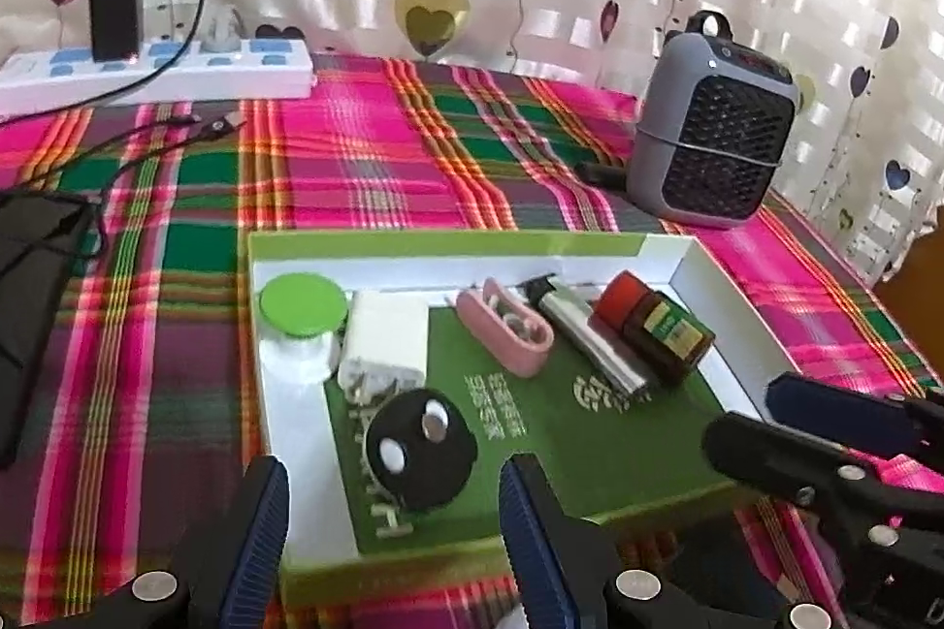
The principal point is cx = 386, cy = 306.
Estimate where the green lid is relative to the camera in 3D, returning x, y, z in cm with axes x right, y down, z forward.
(-3.2, -0.5, 22.0)
Measured from the camera, what are the coordinates of the round black remote along x right, y down, z forward? Please use cm.
(1.1, 4.4, 19.6)
What translation vector, in cm, points from the camera to the silver lighter? Axes: x right, y down, z forward.
(9.2, 1.0, 26.3)
Find the white charger in the camera frame (x right, y down, z forward) and report its coordinates in cm.
(-0.1, 1.0, 22.6)
Assuming the axes x right, y down, z forward, what is the location of the red-capped bottle in cm relative to the camera?
(12.2, 0.3, 25.1)
